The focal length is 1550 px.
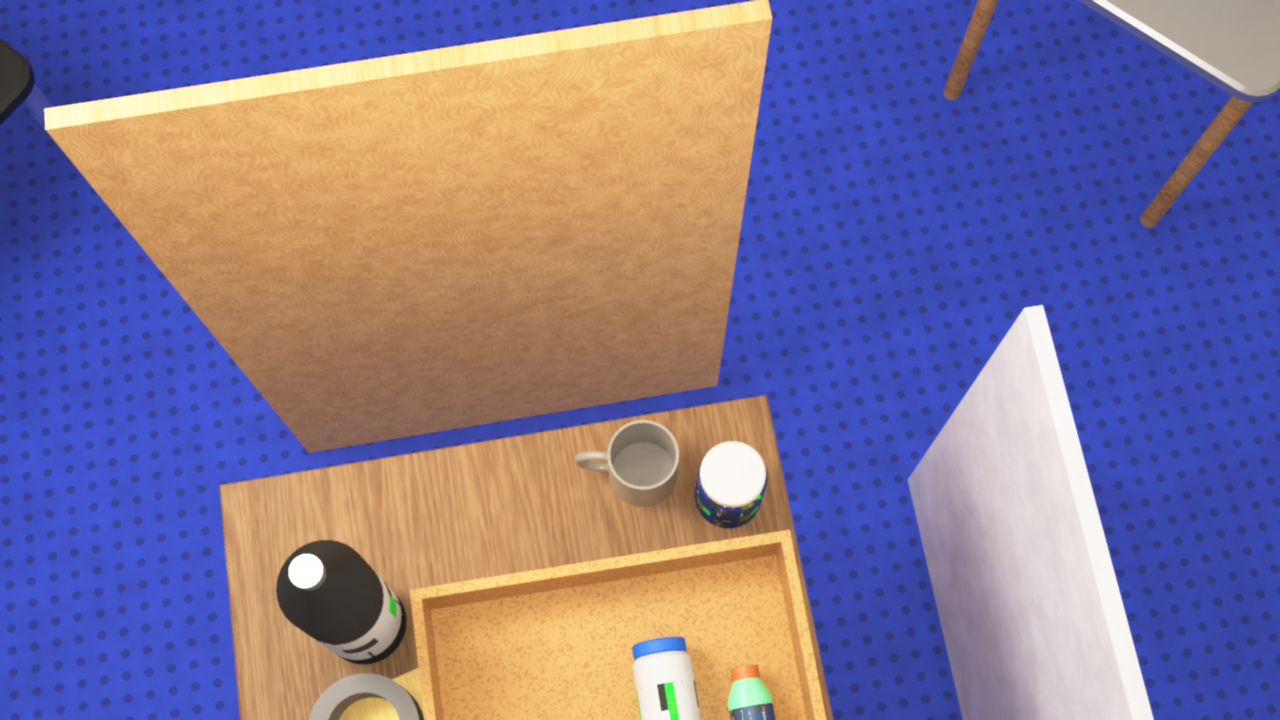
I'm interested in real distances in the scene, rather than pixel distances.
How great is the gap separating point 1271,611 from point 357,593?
4.890 ft

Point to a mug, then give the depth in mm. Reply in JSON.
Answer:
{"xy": [638, 463], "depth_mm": 1718}

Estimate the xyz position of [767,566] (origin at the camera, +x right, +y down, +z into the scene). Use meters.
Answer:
(0.138, 0.224, 1.683)

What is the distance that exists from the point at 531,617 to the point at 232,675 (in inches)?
31.53

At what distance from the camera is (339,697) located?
1.60 m

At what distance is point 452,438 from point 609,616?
2.565 ft

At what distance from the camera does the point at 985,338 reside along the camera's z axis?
7.995 feet

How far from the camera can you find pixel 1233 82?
2.06m

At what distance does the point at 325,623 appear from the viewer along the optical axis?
1424 millimetres

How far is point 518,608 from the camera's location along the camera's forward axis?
1.67 metres

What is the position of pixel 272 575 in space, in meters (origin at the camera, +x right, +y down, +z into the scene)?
(-0.399, 0.234, 1.685)

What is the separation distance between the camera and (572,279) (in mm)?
1882

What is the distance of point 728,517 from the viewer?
1.64 meters

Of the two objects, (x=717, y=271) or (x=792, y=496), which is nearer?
(x=717, y=271)

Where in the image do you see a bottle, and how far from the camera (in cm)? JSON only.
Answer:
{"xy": [749, 695], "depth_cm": 159.5}

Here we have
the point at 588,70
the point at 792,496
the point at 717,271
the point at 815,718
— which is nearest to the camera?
the point at 588,70

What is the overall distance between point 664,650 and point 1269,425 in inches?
49.24

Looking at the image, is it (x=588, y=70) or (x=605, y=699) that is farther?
(x=605, y=699)

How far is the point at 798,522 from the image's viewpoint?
7.699 feet
